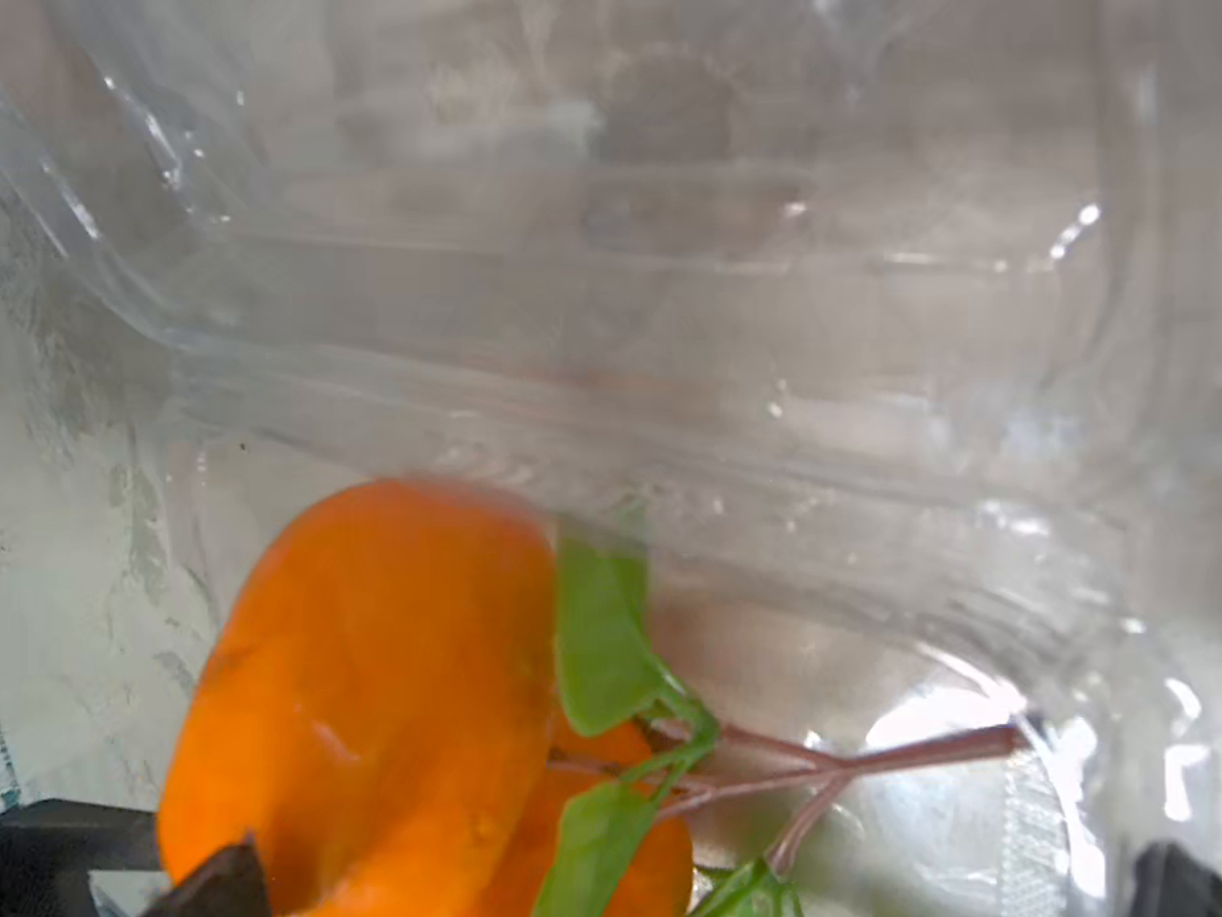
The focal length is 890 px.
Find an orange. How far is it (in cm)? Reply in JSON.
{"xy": [375, 694], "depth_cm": 11.3}
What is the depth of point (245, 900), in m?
0.092
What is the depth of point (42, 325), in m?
0.350
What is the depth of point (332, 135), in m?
0.213
